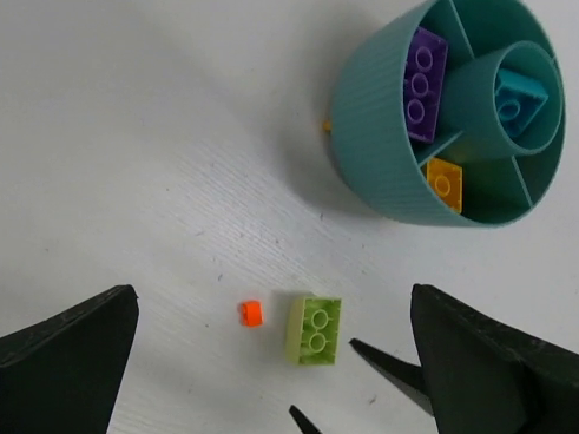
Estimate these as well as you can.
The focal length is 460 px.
the orange brick @ (445, 183) distance from pixel (400, 319) = 12.9 cm.
the purple brick @ (423, 84) distance from the teal brick @ (518, 102) = 6.0 cm.
pixel (94, 1) distance from pixel (90, 72) = 4.1 cm.
pixel (89, 379) distance from pixel (242, 323) = 20.0 cm.
pixel (425, 19) distance from pixel (139, 291) = 24.0 cm.
sensor-to-pixel (425, 19) distance = 28.5 cm.
the orange brick @ (445, 183) depth (from camera) = 30.2 cm.
far object the purple brick @ (423, 84) vs pixel (400, 319) = Pixel (400, 319).
